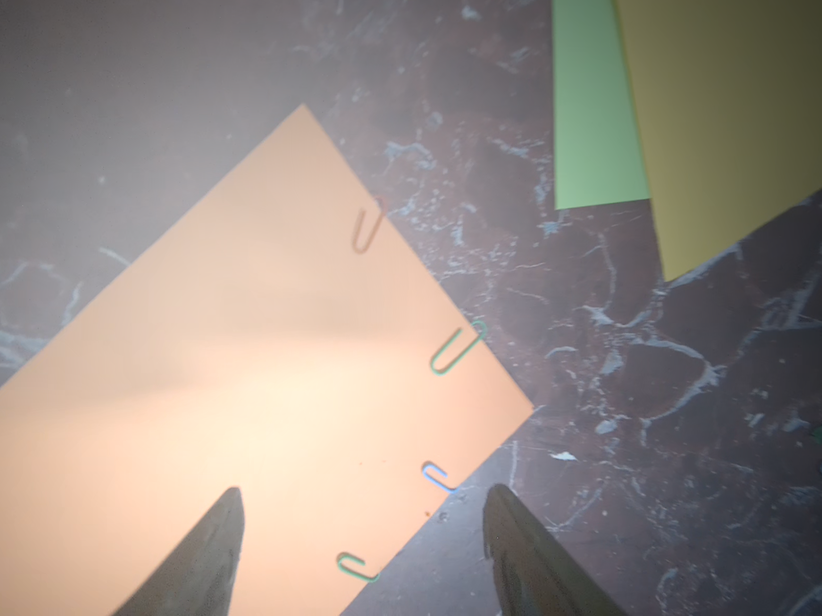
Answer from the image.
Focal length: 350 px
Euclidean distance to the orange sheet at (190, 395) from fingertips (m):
0.071
